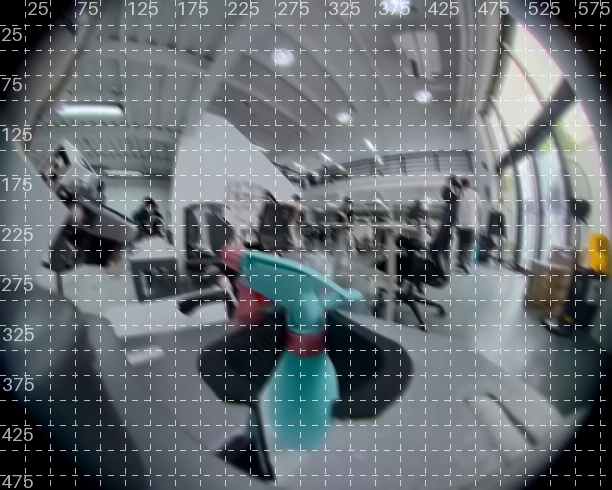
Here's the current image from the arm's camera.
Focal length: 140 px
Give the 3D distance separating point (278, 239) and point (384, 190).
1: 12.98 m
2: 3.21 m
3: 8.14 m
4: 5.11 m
4

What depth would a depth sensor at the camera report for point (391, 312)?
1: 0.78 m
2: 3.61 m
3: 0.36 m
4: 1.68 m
1

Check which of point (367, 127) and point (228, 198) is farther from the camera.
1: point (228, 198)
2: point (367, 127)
2

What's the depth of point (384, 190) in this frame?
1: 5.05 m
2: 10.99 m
1

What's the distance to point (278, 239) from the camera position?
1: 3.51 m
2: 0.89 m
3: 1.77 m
3

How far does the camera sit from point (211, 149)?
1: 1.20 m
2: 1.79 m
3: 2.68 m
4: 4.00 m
3

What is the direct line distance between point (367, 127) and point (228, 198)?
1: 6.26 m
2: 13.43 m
1

